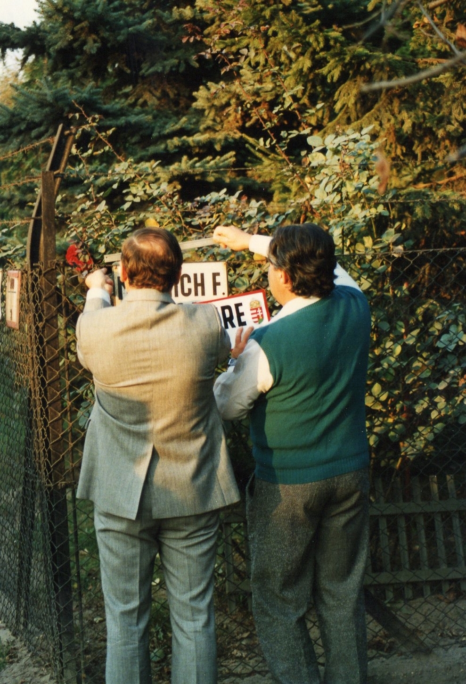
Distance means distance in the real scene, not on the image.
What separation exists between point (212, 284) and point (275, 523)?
3.68 ft

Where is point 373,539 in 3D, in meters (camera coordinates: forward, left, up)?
(4.37, -0.84, -1.17)

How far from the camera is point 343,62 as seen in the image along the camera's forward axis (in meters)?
5.74

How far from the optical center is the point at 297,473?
8.94 ft

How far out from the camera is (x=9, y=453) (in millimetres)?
4207

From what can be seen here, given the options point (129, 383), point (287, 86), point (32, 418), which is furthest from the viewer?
point (287, 86)

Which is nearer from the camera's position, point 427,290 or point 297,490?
point 297,490

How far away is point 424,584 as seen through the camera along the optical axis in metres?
4.20

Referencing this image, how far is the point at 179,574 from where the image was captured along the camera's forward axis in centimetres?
272

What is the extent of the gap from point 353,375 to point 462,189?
11.6 feet

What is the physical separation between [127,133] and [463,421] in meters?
4.43

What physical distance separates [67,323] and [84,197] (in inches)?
126

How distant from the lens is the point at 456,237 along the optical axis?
5.66 m

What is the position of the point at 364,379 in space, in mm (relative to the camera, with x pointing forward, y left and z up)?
(2867, -513, -147)

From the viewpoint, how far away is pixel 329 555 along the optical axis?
282 cm

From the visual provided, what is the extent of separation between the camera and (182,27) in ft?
23.2

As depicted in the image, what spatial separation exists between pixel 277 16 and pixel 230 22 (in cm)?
38

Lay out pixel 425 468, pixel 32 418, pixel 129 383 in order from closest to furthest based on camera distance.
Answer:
1. pixel 129 383
2. pixel 32 418
3. pixel 425 468

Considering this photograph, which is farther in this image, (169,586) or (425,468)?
(425,468)

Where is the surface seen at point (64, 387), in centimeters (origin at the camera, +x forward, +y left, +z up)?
(450, 103, -28)

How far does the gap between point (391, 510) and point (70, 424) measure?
1.90 meters

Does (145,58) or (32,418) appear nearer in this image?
(32,418)

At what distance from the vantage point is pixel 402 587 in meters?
4.24
